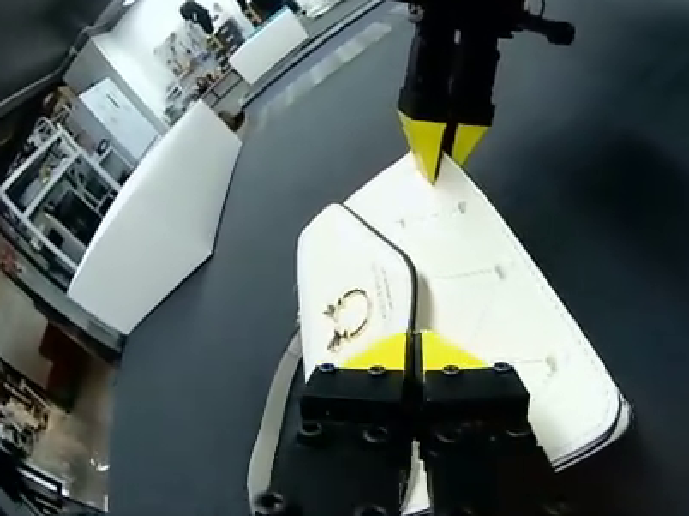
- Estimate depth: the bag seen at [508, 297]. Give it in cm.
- approximately 13.2 cm
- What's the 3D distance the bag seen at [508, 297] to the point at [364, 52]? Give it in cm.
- approximately 70.0 cm
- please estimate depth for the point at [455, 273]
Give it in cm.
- approximately 15.8 cm
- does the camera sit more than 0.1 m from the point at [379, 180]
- yes
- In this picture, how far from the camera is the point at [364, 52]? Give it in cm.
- approximately 67.2 cm
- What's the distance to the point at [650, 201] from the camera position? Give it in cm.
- approximately 15.6 cm
